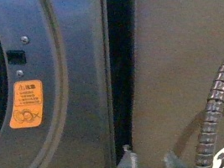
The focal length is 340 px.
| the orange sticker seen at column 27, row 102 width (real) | 3.2 cm |
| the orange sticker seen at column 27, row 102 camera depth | 35.4 cm |
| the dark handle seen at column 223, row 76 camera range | 21.6 cm |
